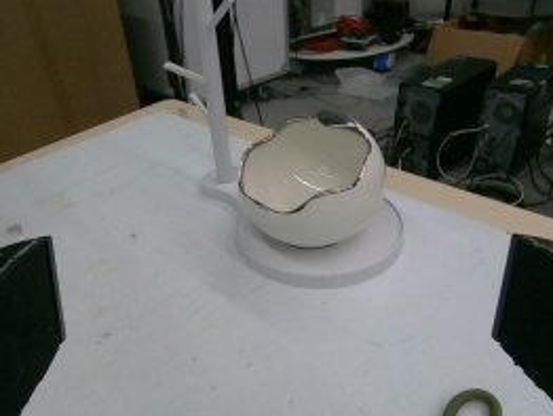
- measured depth of the white egg-shaped bowl at pixel (313,169): 46.3 cm.
- true width of the white egg-shaped bowl at pixel (313,169): 13.0 cm.
